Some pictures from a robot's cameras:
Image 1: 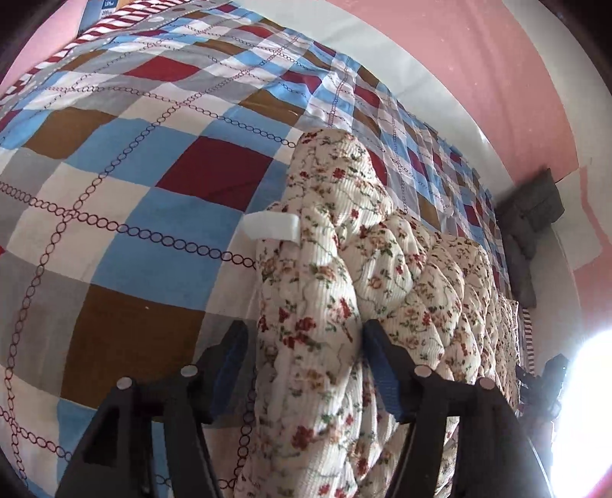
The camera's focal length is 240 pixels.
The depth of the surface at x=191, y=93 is 18.7 centimetres.
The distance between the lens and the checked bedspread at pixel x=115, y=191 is 11.8 centimetres.
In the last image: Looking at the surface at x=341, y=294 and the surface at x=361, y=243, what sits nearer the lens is the surface at x=341, y=294.
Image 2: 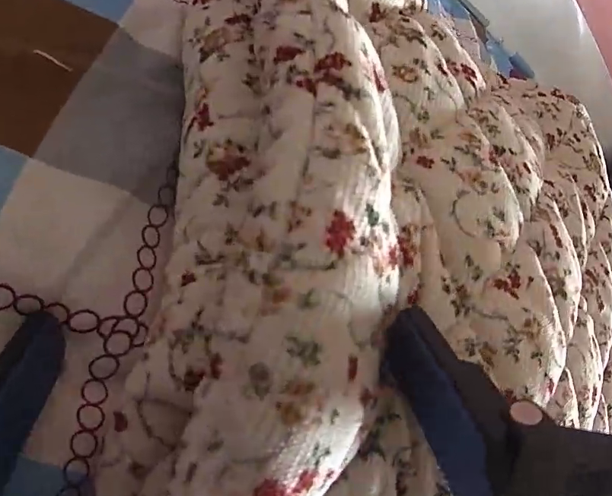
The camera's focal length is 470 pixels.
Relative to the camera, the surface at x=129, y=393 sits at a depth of 9.5 centimetres.
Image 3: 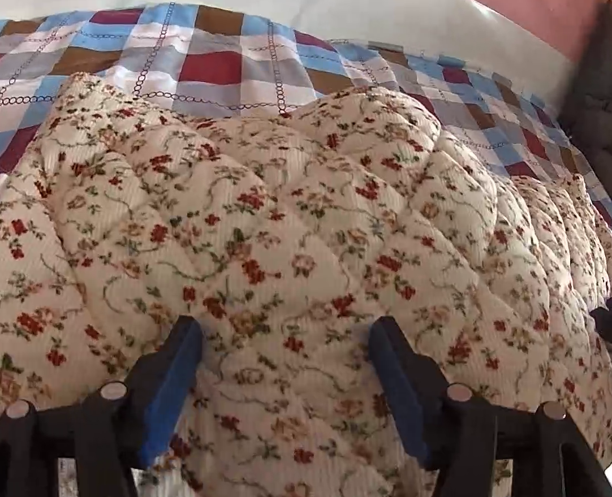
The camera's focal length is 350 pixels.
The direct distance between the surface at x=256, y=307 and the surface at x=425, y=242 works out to 7.1 centimetres.
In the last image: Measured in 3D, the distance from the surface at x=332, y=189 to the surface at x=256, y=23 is 45.1 centimetres.
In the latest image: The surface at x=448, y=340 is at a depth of 11.7 centimetres.
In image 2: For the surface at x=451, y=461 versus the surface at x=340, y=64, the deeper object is the surface at x=340, y=64.
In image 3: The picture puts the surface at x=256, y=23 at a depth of 44.6 centimetres.
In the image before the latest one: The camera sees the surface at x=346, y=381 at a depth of 9.0 centimetres.
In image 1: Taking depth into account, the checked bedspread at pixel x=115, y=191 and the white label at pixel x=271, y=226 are 12.0 centimetres apart.
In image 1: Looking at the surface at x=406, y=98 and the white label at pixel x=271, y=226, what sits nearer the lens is the white label at pixel x=271, y=226.
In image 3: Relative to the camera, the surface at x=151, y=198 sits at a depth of 12.8 centimetres.
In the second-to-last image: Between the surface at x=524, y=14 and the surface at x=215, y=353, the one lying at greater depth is the surface at x=524, y=14.
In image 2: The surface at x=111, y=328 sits 10.9 centimetres from the camera.
